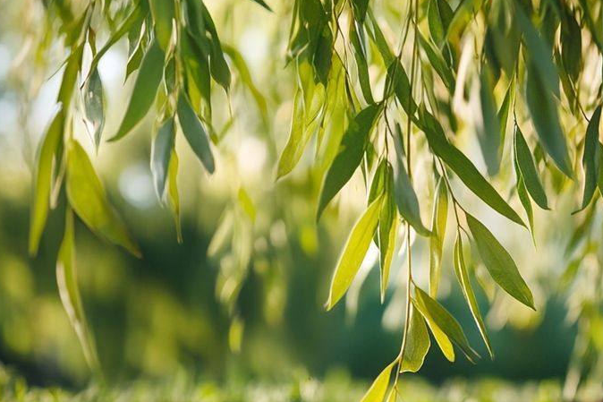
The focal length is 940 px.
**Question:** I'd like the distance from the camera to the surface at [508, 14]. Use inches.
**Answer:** The depth is 19.7 in.

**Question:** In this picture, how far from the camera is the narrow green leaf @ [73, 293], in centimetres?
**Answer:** Its depth is about 49.8 cm.

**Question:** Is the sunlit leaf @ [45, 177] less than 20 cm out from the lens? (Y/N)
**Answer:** N

